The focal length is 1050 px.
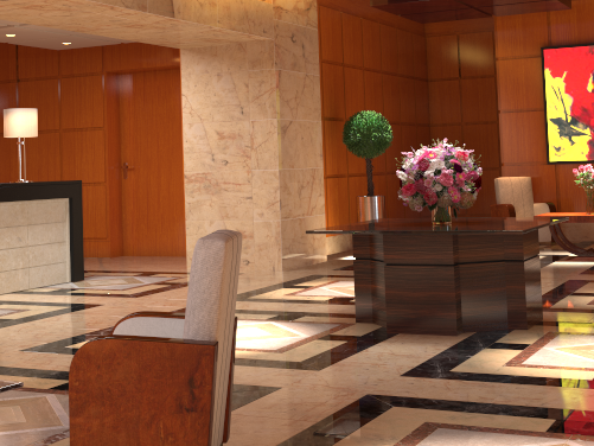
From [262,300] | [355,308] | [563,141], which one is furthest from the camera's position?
[563,141]

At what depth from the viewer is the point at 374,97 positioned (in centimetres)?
1625

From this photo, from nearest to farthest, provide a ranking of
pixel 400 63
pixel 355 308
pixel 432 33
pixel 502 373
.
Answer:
pixel 502 373, pixel 355 308, pixel 400 63, pixel 432 33

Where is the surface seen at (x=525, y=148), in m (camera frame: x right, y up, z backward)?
(3.41, 1.12, -15.91)

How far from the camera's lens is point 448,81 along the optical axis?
1856 cm

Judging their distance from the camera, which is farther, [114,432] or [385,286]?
[385,286]

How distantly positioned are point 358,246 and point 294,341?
3.58ft

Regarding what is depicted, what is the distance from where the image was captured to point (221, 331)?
13.7 feet

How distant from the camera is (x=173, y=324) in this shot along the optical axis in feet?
15.2

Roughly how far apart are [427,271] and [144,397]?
12.9ft

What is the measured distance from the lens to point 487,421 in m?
5.14

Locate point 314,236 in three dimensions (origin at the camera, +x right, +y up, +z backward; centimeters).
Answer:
(22, -16, -1335)

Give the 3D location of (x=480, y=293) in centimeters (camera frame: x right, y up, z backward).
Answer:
(131, -49, -776)

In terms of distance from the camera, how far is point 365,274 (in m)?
8.28

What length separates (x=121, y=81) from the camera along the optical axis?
50.1 feet

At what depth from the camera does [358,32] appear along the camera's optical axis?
15714mm

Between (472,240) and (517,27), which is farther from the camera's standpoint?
(517,27)

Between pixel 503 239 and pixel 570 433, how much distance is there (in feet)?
9.97

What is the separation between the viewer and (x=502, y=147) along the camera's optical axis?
16070 millimetres

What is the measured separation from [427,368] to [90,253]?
958cm

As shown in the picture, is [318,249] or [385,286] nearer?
[385,286]

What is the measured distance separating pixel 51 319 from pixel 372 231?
3.02 meters

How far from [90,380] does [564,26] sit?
12.9 metres
